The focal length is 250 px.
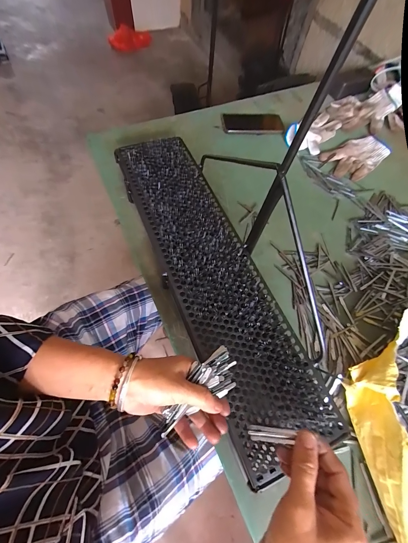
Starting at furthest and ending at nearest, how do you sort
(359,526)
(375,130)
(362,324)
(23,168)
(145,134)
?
(23,168), (375,130), (145,134), (362,324), (359,526)

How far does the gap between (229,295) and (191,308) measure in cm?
6.0

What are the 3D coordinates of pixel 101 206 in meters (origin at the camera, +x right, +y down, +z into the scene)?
(-0.562, -0.359, 1.374)

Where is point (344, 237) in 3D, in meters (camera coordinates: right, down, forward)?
(0.306, -0.074, 0.547)

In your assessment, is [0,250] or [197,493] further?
[0,250]

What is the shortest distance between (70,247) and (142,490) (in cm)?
106.1

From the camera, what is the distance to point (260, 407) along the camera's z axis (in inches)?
12.72

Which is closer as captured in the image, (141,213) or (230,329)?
(230,329)

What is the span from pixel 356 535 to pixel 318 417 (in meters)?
0.124

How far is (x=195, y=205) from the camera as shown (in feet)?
1.471

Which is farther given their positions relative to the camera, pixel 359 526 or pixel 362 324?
pixel 362 324

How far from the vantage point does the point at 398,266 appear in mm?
508

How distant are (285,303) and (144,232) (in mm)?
310

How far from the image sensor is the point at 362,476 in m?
0.356

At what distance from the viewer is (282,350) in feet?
1.147

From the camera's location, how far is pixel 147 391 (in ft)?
0.857

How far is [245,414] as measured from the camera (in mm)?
318

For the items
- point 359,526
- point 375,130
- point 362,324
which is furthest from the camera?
point 375,130

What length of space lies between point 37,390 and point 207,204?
0.364 metres

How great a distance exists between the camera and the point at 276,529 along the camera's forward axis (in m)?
0.203

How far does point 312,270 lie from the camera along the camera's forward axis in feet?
1.627

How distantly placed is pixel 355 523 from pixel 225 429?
134mm

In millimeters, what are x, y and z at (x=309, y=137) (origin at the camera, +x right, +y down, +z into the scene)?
(274, -350, 652)
